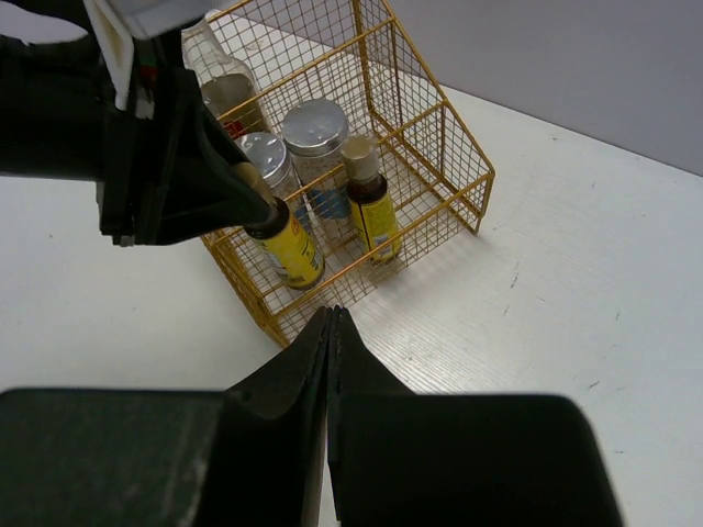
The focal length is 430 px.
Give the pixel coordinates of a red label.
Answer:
[233, 127]

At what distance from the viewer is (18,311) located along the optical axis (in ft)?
1.830

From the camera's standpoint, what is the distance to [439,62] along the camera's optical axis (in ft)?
1.941

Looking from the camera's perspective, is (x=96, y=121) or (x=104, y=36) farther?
(x=96, y=121)

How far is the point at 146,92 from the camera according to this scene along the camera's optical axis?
17.6 centimetres

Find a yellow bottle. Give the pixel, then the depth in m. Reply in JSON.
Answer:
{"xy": [291, 247], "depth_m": 0.344}

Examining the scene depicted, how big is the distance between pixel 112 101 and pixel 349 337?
0.144m

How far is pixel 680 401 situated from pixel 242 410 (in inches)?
19.17

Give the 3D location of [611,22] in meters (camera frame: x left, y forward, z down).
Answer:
(-0.259, 0.425, -0.248)

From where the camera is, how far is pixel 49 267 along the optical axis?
582 millimetres

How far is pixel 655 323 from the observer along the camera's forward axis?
42.9cm

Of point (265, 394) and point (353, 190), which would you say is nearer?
point (265, 394)

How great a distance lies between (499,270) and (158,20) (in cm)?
41.3

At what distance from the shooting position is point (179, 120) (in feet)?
0.618

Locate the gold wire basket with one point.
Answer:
(434, 115)

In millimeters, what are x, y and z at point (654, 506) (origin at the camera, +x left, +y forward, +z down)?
(-258, 363, 202)

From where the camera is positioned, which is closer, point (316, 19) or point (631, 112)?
point (631, 112)

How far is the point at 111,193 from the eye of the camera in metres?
0.203

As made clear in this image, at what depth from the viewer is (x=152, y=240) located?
234 mm

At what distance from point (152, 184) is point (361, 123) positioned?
44.8 cm
